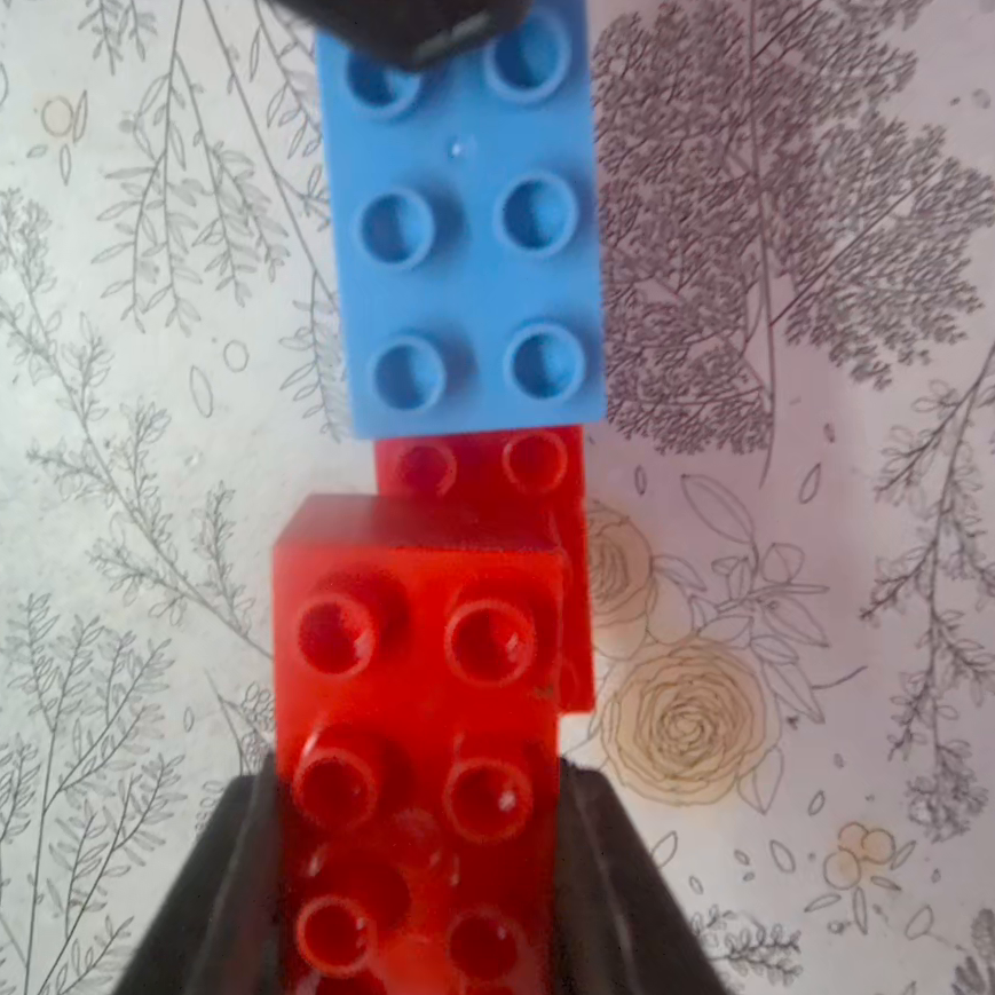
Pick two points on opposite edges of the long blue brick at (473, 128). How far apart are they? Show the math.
Actual size ≈ 2.9 cm
Opposite edges: (322, 136), (593, 123)
Size in pixels = √((593 − 322)² + (136 − 123)²) = 271 px
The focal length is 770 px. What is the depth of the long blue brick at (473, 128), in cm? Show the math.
Depth = focal length × actual size / size in pixels = 770 × 2.9 / 271 = 8.2 cm
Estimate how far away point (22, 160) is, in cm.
16.9
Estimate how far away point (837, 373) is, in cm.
16.5
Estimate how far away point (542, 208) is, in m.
0.083
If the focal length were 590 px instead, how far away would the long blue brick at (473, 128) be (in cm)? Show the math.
Depth = focal length × actual size / size in pixels = 590 × 2.9 / 271 = 6.3 cm
